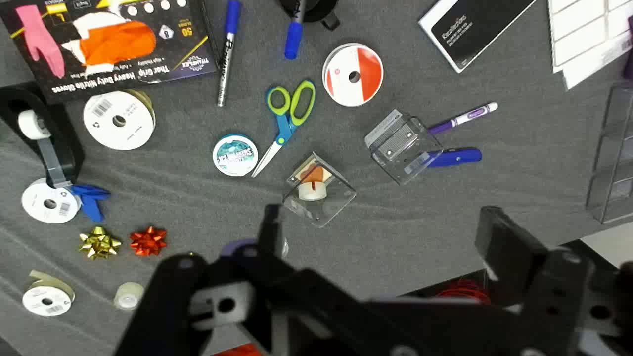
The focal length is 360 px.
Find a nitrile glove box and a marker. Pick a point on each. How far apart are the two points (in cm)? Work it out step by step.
Nitrile glove box: at (102, 46), depth ≈ 47.7 cm
Marker: at (484, 110), depth ≈ 71.8 cm
Difference across the image ≈ 61.6 cm
Depth difference = 71.8 − 47.7 = 24.1 cm
Straight-line distance = √(difference across the image² + depth difference²) = √(61.6² + 24.1²) = 66.1 cm
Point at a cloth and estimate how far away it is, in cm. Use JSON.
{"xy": [392, 247], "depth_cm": 86.5}
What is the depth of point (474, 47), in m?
0.647
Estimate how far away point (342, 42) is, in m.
0.596
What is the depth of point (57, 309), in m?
0.739
